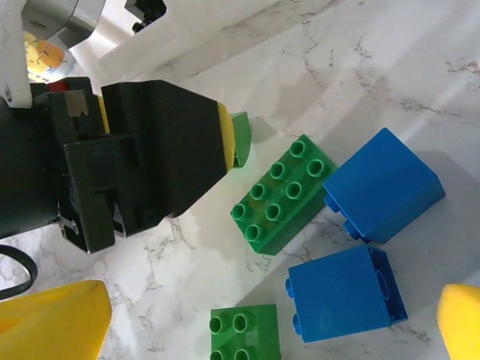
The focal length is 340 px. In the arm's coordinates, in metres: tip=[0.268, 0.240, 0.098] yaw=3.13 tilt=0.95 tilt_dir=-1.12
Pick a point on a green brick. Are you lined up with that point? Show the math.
Green brick: at (282, 202)
Going straight down, the gripper lands at: (345, 303)
Gap right in the image: about -0.036 m
Gap up in the image: about 0.051 m
Image right, in the arm's axes = (cos(yaw), sin(yaw)) = (cos(3.13), sin(3.13)) = (-1.000, 0.012)
Image up, in the arm's axes = (-sin(yaw), cos(yaw)) = (-0.012, -1.000)
Move = gap right * image right + gap up * image up = -0.036 * (-1.000, 0.012) + 0.051 * (-0.012, -1.000) = (0.035, -0.051) m
Goal = tip + move = (0.268, 0.240) + (0.035, -0.051) = (0.303, 0.189) m
Distance to move = sqrt(0.035^2 + (-0.051)^2) = 0.062 m
Lined up (within 0.02 m)? 0.062 >= 0.02, so no
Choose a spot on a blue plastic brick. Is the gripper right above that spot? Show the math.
Blue plastic brick: at (383, 189)
Going straight down, the gripper lands at: (345, 303)
Gap right in the image: about 0.020 m
Gap up in the image: about 0.044 m
Image right, in the arm's axes = (cos(yaw), sin(yaw)) = (cos(3.13), sin(3.13)) = (-1.000, 0.012)
Image up, in the arm's axes = (-sin(yaw), cos(yaw)) = (-0.012, -1.000)
Move = gap right * image right + gap up * image up = 0.020 * (-1.000, 0.012) + 0.044 * (-0.012, -1.000) = (-0.021, -0.044) m
Goal = tip + move = (0.268, 0.240) + (-0.021, -0.044) = (0.247, 0.196) m
Distance to move = sqrt((-0.021)^2 + (-0.044)^2) = 0.049 m
Lined up (within 0.02 m)? 0.049 >= 0.02, so no
